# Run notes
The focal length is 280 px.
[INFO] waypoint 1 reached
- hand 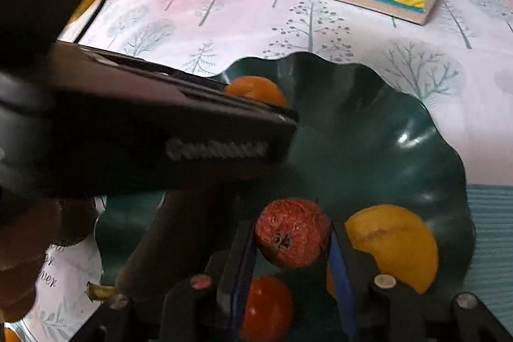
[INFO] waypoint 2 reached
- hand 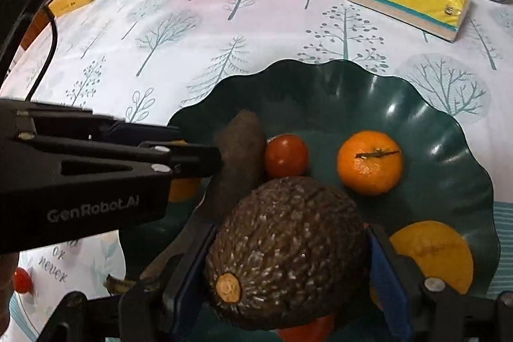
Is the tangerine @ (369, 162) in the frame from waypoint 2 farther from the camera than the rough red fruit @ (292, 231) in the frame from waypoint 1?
yes

